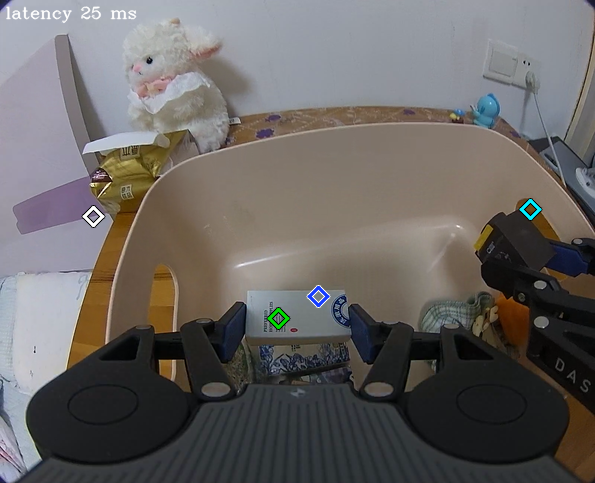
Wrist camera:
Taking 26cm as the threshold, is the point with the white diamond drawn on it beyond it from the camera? Yes.
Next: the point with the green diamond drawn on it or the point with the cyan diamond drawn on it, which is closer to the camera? point with the green diamond drawn on it
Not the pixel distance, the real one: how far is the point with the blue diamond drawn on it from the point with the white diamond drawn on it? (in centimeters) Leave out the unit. 55
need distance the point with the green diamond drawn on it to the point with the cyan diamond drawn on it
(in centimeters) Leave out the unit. 22
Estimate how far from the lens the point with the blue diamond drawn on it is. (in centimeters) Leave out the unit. 15
